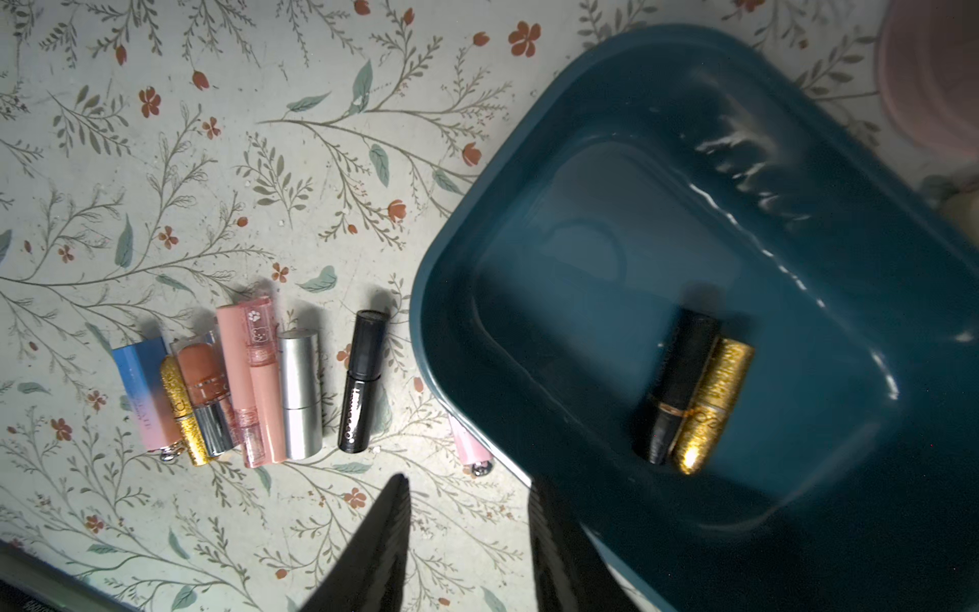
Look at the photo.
Measured left/right from the fingertips, the black lipstick sits 6.9 centimetres to the left.
Measured left/right from the fingertips, the storage box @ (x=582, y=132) sits 5.3 centimetres to the right.
In the gripper frame, the storage box's up/down displacement from the approach line is 8.1 centimetres up.
